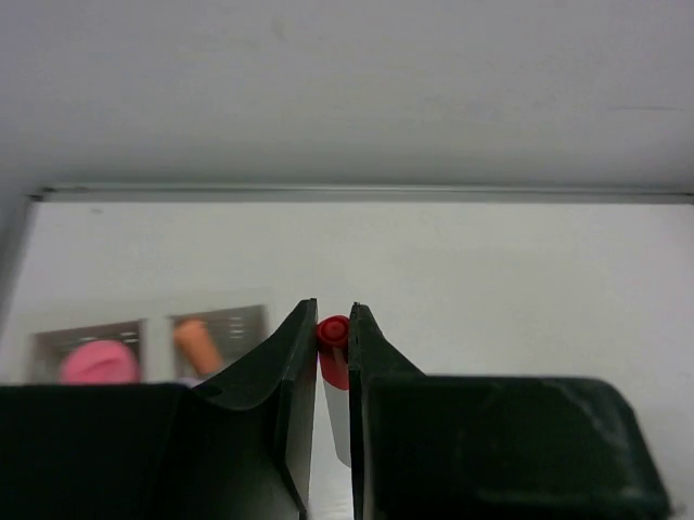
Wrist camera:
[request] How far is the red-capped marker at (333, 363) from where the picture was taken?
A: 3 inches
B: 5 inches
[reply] B
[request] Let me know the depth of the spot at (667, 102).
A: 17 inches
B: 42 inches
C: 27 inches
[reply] C
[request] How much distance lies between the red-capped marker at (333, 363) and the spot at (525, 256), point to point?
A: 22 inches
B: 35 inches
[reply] A
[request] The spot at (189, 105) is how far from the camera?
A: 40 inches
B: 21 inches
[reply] B
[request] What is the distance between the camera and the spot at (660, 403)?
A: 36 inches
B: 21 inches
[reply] B
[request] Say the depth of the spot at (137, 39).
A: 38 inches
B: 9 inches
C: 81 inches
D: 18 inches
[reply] D
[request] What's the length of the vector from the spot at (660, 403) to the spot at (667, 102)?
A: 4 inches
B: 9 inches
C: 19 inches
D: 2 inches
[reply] C
